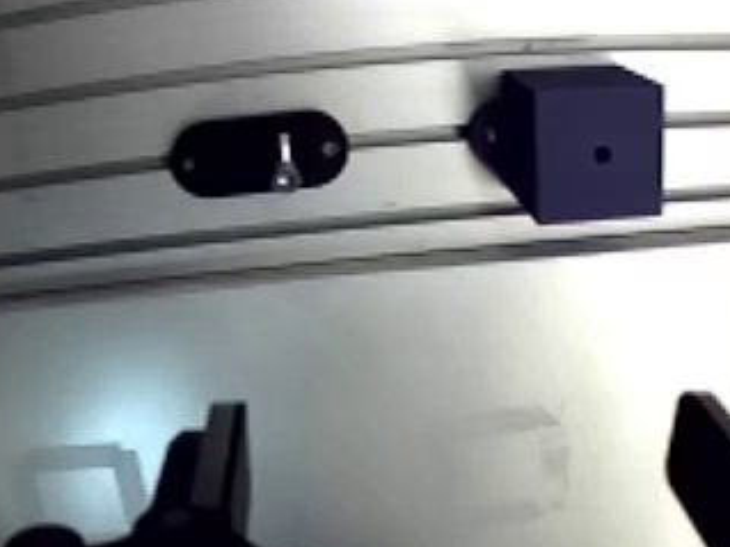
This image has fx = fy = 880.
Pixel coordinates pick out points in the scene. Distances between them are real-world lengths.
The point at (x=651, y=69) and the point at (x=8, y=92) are 15 in apart.
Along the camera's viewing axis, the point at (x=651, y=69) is 20 in out.
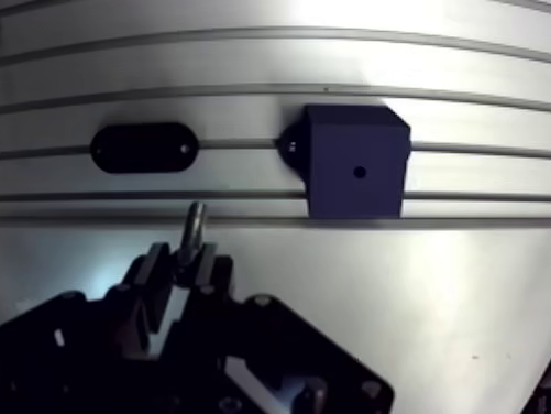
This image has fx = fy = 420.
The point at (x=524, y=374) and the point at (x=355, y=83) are 19 in apart.
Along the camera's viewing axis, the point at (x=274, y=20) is 13 in out.
